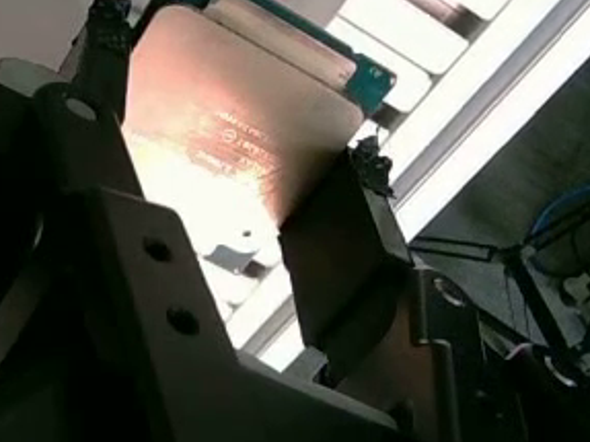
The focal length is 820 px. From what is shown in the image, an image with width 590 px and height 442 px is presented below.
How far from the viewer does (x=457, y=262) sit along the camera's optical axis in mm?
1345

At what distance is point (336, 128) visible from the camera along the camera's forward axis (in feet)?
0.52

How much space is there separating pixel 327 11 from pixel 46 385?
20.0 centimetres

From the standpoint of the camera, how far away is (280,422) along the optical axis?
0.263 feet

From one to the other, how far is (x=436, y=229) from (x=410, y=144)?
1.14 m

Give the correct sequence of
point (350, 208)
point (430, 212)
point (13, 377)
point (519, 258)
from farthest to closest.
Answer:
1. point (519, 258)
2. point (430, 212)
3. point (350, 208)
4. point (13, 377)

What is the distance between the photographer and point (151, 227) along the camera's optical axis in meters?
0.09

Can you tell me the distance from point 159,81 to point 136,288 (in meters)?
0.07

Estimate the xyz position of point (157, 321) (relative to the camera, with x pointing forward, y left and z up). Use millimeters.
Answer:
(77, 13, -10)

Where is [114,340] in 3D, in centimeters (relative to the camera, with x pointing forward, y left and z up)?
(7.6, 1.7, -1.1)

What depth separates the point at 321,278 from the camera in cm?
14.4

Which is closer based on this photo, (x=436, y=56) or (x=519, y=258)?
(x=436, y=56)

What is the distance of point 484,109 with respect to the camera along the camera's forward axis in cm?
29.1

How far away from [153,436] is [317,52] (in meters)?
0.10

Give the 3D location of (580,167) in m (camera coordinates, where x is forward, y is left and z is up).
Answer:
(1.372, -0.446, 0.087)

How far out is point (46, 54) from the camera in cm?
25.0

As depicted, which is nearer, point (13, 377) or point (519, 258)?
point (13, 377)

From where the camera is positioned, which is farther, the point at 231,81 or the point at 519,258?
the point at 519,258

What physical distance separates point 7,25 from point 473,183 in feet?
3.92

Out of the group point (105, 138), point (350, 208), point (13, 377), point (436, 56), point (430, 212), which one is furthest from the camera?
point (430, 212)

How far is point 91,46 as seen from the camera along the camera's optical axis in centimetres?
13.1

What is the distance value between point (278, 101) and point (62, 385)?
8.8 centimetres

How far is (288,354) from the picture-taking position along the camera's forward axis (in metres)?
0.35
